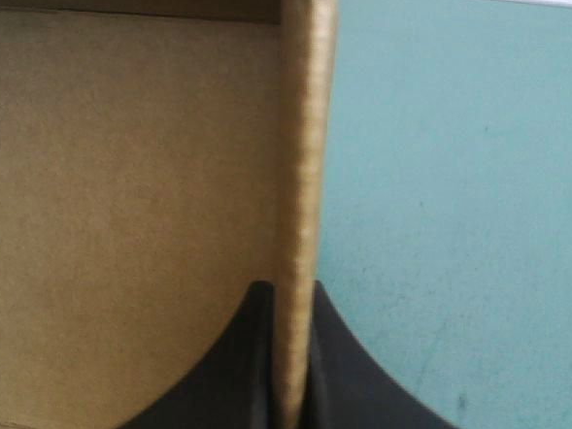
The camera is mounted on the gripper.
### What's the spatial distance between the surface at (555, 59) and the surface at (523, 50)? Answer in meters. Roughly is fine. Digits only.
0.03

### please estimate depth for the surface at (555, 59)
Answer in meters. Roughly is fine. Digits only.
0.41

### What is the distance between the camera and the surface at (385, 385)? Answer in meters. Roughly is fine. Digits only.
0.08

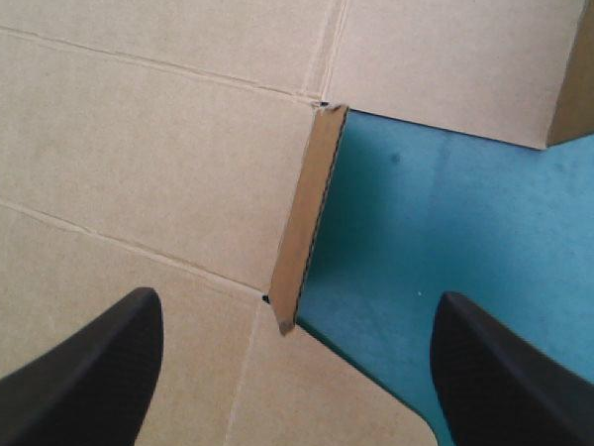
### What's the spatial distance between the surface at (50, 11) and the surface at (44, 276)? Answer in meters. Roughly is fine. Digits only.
0.16

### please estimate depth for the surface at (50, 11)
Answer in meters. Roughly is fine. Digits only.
0.29

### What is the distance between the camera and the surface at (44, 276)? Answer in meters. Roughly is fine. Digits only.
0.29

